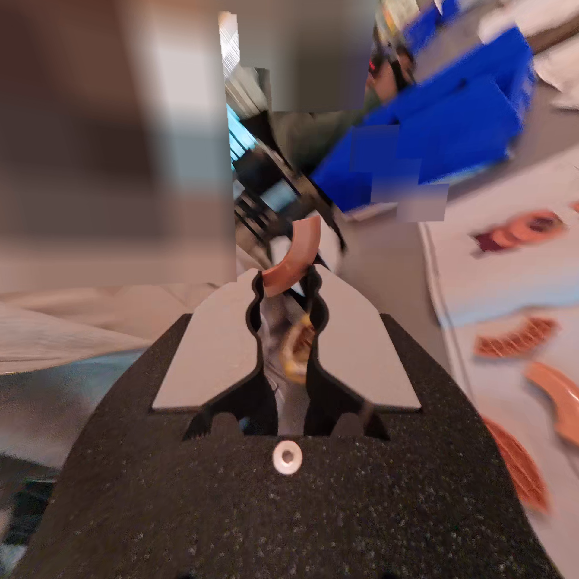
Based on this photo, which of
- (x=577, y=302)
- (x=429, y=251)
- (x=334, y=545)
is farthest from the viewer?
(x=429, y=251)

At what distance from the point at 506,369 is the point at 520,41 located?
48.8cm

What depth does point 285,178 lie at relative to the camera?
1.010 ft

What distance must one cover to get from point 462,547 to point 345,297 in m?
0.074

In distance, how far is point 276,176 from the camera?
0.299m

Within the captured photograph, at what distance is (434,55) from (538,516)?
1165 millimetres

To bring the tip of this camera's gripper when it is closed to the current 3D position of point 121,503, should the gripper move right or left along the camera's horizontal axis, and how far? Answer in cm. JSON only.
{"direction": "left", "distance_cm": 2.8}

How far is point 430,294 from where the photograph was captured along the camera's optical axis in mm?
259

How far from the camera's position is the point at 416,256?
0.309 metres

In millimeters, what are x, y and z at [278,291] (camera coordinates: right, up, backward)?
(-7, -1, -143)

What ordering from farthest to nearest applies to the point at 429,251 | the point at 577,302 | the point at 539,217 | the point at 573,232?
the point at 429,251
the point at 539,217
the point at 573,232
the point at 577,302

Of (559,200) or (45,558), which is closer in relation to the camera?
(45,558)

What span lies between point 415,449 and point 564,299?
21.6 centimetres

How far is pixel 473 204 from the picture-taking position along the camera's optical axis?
0.994 feet

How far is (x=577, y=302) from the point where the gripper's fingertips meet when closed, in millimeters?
213

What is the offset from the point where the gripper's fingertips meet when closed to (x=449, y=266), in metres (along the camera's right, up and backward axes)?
(0.169, 0.014, -0.112)

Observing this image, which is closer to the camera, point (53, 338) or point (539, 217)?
point (53, 338)

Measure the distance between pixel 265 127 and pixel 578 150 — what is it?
94.7 cm

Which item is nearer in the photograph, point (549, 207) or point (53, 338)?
point (53, 338)

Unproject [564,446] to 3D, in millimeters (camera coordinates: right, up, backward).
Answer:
(156, -89, -138)

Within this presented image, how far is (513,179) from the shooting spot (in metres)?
0.287

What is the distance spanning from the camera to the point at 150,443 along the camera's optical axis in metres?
0.055

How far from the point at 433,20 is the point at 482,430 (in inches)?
67.55

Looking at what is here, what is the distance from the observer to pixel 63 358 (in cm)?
18.4

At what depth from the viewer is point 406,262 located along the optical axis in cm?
31.2

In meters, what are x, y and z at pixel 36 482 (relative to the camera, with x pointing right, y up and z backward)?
(-0.205, -0.156, -0.197)

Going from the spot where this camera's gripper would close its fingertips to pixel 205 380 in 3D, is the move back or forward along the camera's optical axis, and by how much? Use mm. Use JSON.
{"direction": "back", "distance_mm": 74}
